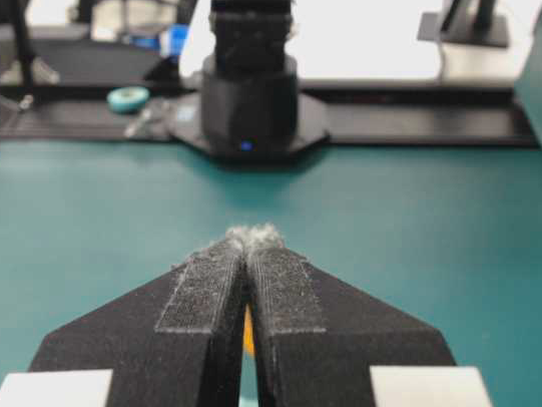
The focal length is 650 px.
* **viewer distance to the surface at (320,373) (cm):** 8
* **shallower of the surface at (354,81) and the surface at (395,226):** surface at (395,226)
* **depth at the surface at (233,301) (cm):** 11
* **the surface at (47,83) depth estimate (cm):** 86
